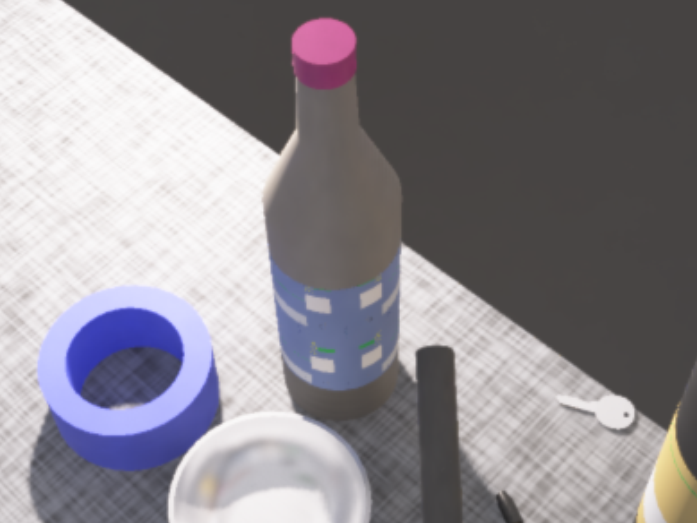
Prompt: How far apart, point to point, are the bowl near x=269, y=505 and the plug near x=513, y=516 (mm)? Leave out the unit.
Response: 148

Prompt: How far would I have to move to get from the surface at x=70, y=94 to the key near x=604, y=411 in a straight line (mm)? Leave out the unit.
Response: 479

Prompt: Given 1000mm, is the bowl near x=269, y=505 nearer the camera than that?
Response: Yes

